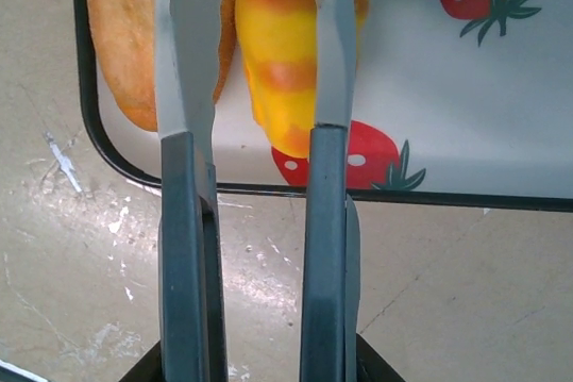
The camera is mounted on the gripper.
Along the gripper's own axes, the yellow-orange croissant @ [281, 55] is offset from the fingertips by 0.8 centimetres to the right, 5.1 centimetres up and 11.0 centimetres forward.
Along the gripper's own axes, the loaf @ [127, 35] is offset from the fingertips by 5.7 centimetres to the left, 5.8 centimetres up and 12.0 centimetres forward.
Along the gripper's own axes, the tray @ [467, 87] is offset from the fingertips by 10.5 centimetres to the right, 3.2 centimetres up and 14.8 centimetres forward.
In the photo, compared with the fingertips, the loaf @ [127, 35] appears higher.
